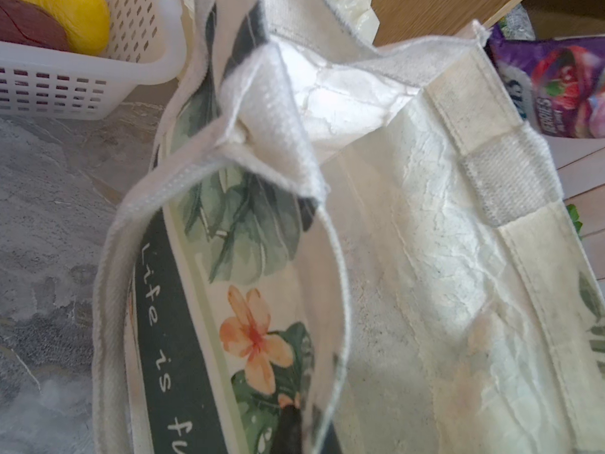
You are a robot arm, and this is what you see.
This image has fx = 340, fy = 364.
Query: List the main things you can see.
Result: floral tote bag, white basket, yellow object, dark red object, purple packet
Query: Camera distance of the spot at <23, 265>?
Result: That's 0.233 meters.
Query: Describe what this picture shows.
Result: An open cream tote bag with a floral and leaf print sits on a grey marbled surface, with a white basket at the upper left and a purple packet at the upper right.
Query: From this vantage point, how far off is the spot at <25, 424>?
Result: That's 0.208 meters.
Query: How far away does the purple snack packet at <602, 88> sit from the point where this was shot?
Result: Close to 0.246 meters.
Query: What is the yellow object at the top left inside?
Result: a white plastic basket
